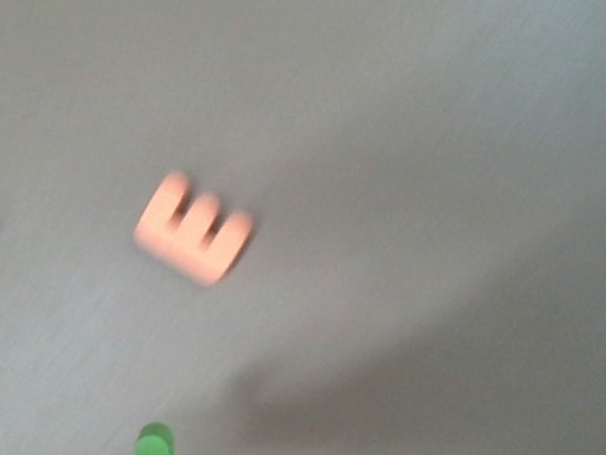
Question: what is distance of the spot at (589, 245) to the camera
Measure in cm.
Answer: 21.0 cm.

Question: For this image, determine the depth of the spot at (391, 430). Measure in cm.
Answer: 20.7 cm.

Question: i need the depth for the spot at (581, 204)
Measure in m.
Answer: 0.211 m.

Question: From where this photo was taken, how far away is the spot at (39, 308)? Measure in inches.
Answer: 8.2 in.

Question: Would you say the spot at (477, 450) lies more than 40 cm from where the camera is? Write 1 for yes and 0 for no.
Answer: 0

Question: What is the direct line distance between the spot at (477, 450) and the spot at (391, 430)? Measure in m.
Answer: 0.027 m.

